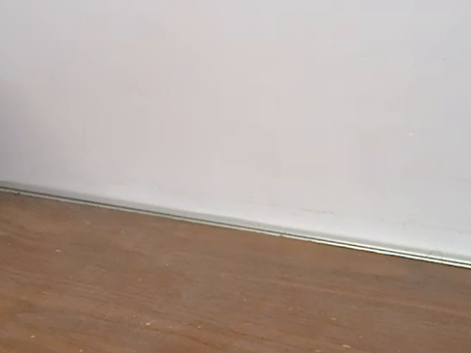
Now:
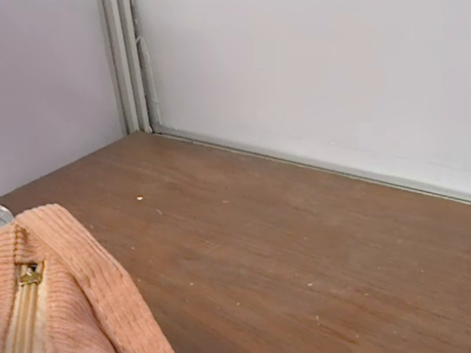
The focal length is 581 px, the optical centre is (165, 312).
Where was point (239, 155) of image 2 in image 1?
[67, 204]
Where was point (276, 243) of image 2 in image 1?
[111, 287]
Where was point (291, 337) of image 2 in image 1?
out of view
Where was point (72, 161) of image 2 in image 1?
out of view
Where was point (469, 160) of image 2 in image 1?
[270, 197]
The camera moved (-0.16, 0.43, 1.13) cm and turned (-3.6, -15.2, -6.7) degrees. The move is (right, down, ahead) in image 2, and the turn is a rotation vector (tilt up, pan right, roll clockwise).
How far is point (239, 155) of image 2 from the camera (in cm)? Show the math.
In image 1: (67, 204)
Lens distortion: small, but non-square pixels can throw off triangulation
Depth by eye: about 69.6 cm
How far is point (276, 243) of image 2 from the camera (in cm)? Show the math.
In image 1: (111, 287)
Lens distortion: small, but non-square pixels can throw off triangulation
Depth by eye: about 52.0 cm
